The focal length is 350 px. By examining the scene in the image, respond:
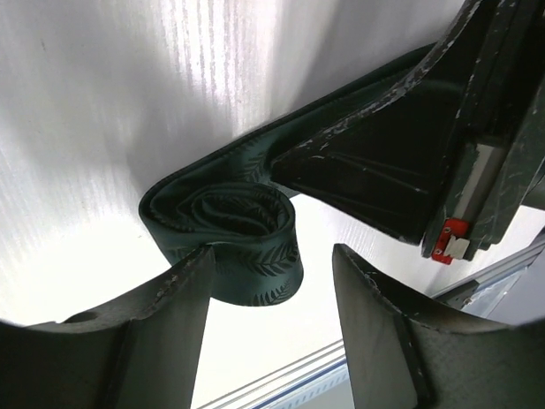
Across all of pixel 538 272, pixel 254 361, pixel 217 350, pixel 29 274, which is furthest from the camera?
pixel 538 272

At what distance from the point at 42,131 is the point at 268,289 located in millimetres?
104

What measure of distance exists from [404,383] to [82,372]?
58mm

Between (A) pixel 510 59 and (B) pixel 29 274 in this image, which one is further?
(B) pixel 29 274

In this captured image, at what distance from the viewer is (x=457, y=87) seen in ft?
0.39

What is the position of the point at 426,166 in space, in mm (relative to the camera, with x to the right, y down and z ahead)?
(60, -15, 133)

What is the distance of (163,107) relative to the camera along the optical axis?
139mm

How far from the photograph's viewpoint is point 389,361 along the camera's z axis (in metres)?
0.08

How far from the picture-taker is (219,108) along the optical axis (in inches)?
5.94

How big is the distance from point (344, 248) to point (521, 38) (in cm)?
8.8

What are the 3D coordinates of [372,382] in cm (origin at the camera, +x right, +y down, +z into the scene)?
(2.6, 4.7, 8.9)

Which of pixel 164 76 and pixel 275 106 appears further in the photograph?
pixel 275 106

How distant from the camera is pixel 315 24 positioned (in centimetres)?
14.9

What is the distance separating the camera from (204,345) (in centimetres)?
26.3

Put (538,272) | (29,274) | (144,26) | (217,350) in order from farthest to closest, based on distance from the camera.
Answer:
(538,272), (217,350), (29,274), (144,26)

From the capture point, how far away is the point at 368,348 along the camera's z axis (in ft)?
0.30

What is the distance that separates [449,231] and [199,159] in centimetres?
11.1

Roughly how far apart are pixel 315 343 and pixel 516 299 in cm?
54.8

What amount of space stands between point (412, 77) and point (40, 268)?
0.581 ft

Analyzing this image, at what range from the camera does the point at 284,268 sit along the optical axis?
144 mm

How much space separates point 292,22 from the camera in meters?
0.14

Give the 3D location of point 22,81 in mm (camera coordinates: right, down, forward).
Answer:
(-81, -40, 111)

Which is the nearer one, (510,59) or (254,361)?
(510,59)
